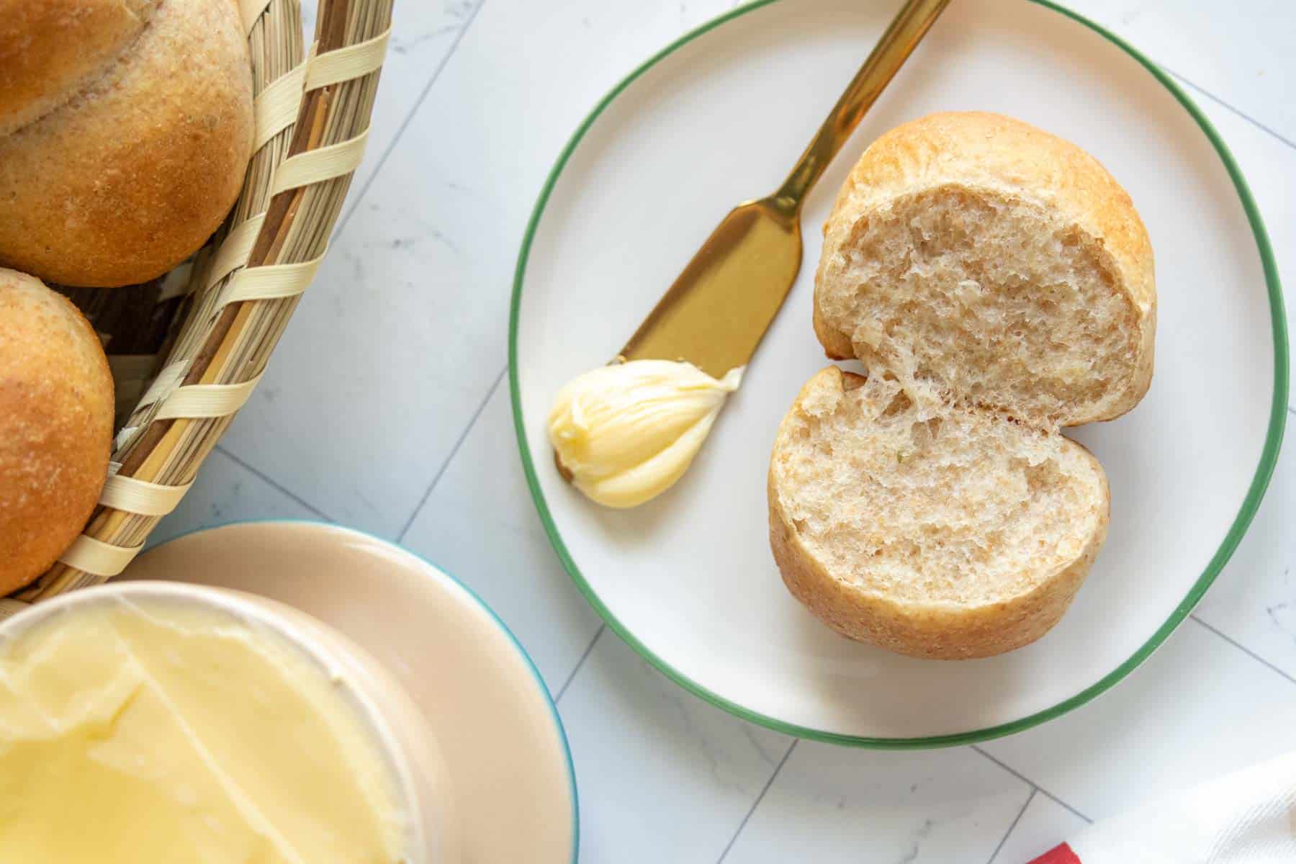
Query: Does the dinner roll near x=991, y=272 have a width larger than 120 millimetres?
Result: No.
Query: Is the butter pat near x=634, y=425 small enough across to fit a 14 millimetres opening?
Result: No.
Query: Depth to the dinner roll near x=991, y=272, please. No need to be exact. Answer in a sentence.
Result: It's 346 millimetres away.
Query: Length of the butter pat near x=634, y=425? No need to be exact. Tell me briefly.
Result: Probably 47 millimetres.
